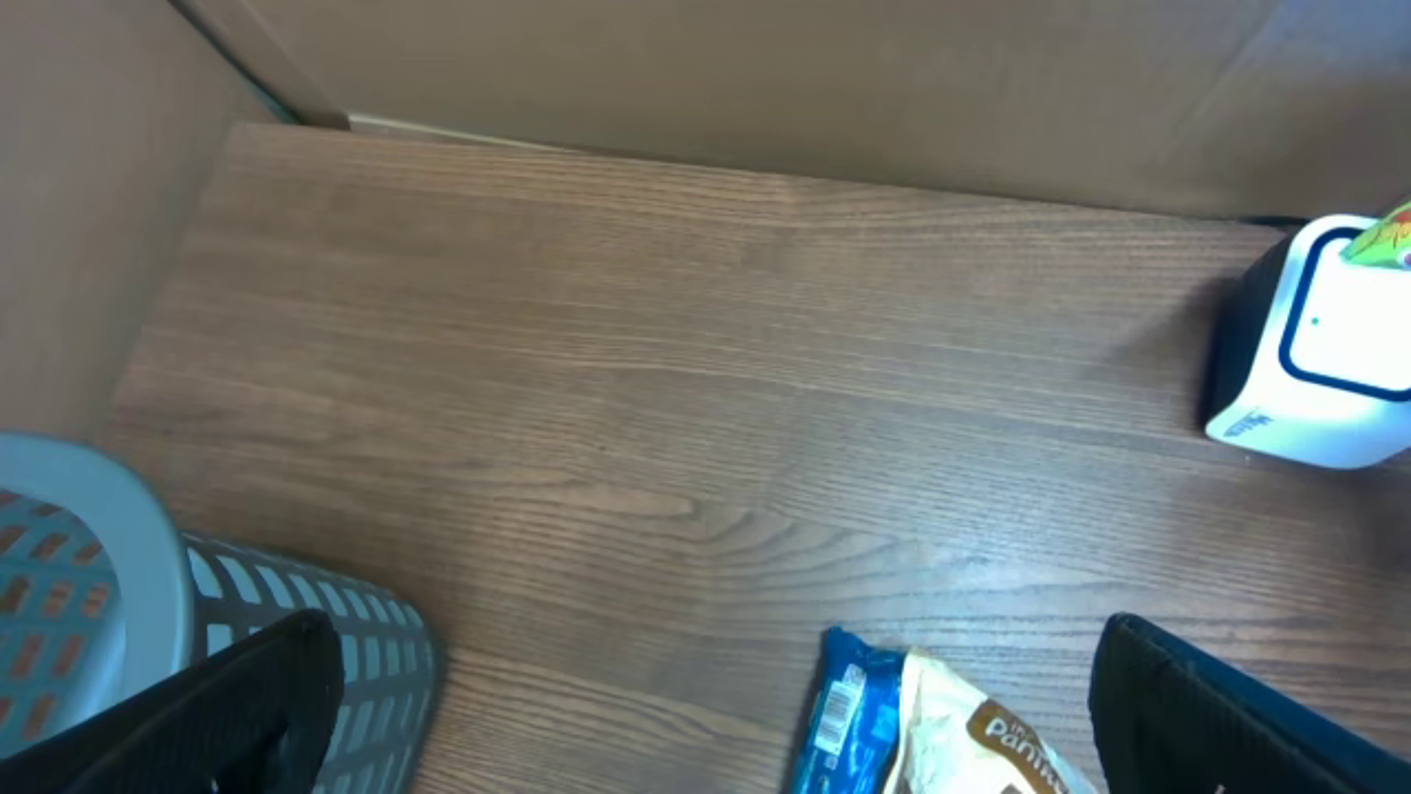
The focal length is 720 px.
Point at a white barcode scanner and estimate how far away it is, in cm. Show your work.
Pixel: (1306, 404)
Endpoints: (1306, 226), (1306, 462)
Size in the image = 462 − 226 = 236 px
Physical size ≈ 13.9 cm
Depth = focal length × physical size / size in the image = 720 × 13.9 / 236 = 42.4 cm
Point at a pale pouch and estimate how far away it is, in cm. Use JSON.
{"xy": [973, 750], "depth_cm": 38.5}
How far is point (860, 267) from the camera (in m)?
0.515
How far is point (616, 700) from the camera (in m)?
0.447
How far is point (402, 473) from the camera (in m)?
0.512
